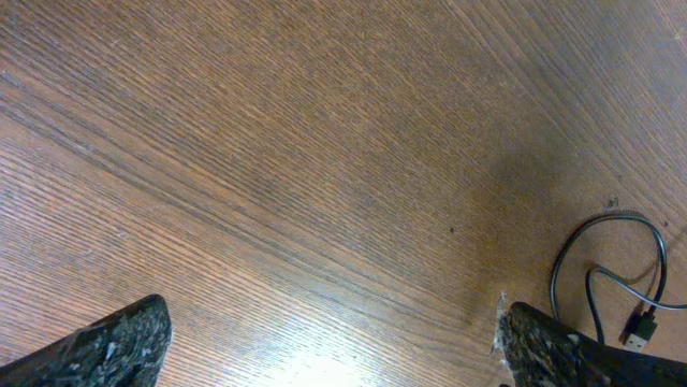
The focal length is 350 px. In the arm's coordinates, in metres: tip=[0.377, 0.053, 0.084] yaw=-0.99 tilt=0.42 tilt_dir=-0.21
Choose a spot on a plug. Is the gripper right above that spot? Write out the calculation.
Plug: pixel (640, 327)
Where the gripper would land: (288, 229)
Error right in the image ≈ 0.292 m
Error up in the image ≈ -0.107 m
Image right, in the arm's axes = (cos(yaw), sin(yaw)) = (cos(-0.99), sin(-0.99)) = (0.549, -0.836)
Image up, in the arm's axes = (-sin(yaw), cos(yaw)) = (0.836, 0.549)
Move = error right * image right + error up * image up = 0.292 * (0.549, -0.836) + (-0.107) * (0.836, 0.549) = (0.071, -0.303) m
New position = tip + move = (0.377, 0.053) + (0.071, -0.303) = (0.448, -0.250) m
Distance to move = sqrt(0.071^2 + (-0.303)^2) = 0.311 m
Lined up (within 0.02 m)? 0.311 >= 0.02, so no
